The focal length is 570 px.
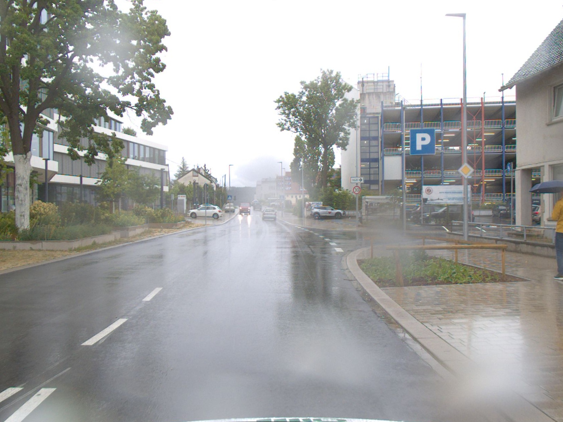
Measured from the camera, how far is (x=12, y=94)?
21.8 m

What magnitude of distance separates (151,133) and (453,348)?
68.7 feet

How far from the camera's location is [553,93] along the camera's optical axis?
2261 cm

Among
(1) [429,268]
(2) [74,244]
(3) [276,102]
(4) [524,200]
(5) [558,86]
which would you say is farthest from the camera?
(3) [276,102]

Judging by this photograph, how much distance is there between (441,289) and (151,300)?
205 inches

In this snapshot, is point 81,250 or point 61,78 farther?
point 61,78

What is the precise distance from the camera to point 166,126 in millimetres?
24393

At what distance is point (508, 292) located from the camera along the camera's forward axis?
9806 mm

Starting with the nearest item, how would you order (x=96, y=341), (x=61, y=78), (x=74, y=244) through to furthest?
1. (x=96, y=341)
2. (x=74, y=244)
3. (x=61, y=78)

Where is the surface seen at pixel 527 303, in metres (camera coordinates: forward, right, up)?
(8.90, 3.83, -1.37)

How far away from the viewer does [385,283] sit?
38.9 ft

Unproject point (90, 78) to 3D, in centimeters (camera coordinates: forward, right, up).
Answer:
(2174, -738, 486)

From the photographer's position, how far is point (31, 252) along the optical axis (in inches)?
707

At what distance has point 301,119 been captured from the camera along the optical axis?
241 feet

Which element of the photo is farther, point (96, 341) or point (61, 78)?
point (61, 78)

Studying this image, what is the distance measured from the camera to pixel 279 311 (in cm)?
855

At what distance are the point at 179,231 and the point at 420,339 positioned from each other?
1202 inches

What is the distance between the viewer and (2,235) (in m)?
21.0

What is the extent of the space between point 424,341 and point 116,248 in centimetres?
1583

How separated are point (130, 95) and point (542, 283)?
17.5 meters

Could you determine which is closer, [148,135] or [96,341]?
[96,341]

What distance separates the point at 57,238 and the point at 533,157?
19.0 m

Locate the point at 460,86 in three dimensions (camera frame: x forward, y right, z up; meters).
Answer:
(19.91, 6.25, 4.14)
